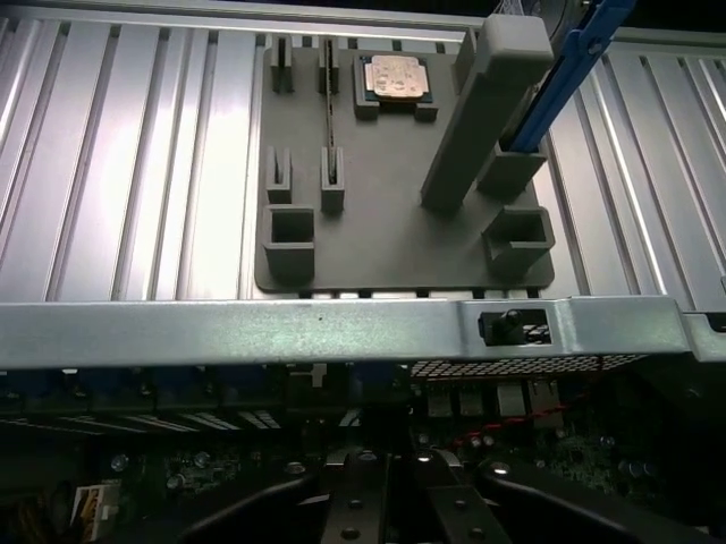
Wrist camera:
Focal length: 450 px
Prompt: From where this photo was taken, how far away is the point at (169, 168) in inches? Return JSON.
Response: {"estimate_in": 13.1}

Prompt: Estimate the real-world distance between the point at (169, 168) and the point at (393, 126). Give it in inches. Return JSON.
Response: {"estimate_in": 6.9}

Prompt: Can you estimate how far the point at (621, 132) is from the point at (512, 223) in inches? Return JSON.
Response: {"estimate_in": 7.0}

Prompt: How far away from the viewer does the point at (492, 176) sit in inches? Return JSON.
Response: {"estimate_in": 12.8}

